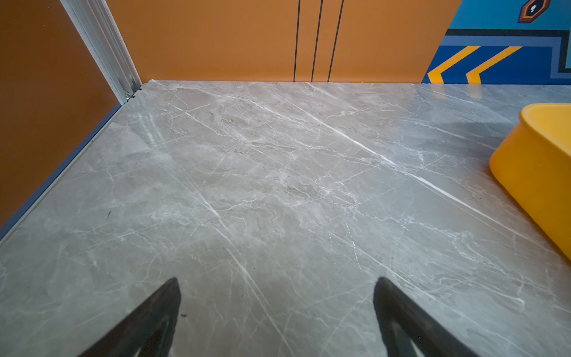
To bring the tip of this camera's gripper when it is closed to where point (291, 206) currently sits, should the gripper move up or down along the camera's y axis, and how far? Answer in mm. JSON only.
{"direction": "up", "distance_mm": 22}

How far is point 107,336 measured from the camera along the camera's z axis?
0.061 meters

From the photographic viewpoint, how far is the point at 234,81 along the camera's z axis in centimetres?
38.6

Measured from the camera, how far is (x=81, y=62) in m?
0.323

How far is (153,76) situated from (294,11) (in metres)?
0.305

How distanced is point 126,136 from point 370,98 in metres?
0.387

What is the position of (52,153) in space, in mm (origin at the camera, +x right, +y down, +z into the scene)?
(-317, -28, 278)

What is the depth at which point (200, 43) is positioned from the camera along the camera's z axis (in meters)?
0.375

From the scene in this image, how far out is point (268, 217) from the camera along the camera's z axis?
19.6 centimetres

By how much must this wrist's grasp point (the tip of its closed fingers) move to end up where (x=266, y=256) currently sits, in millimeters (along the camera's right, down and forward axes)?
(-10, 14, 77)

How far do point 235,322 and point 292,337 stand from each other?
41 millimetres

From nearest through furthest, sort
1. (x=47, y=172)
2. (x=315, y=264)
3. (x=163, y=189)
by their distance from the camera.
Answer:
(x=315, y=264) → (x=163, y=189) → (x=47, y=172)

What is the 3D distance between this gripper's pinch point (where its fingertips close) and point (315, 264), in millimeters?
81

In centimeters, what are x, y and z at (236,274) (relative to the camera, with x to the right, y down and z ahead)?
(-3.5, 7.5, 16.1)

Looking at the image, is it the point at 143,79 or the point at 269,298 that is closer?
the point at 269,298

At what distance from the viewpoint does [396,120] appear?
0.309 metres

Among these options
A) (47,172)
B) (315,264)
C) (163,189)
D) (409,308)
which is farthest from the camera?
(47,172)

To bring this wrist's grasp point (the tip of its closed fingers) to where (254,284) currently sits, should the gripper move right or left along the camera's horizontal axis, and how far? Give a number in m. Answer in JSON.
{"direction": "left", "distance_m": 0.019}

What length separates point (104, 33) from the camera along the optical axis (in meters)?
0.341

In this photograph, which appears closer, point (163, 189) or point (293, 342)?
point (293, 342)

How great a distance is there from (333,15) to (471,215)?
1.138 ft

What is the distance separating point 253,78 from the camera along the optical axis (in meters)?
0.419

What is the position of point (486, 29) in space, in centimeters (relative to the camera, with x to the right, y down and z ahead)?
(38.1, -25.2, 36.7)

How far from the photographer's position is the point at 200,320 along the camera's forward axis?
0.141m

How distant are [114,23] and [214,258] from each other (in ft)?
1.415

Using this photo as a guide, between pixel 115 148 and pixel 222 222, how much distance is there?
18.5 cm

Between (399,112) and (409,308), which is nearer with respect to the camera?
(409,308)
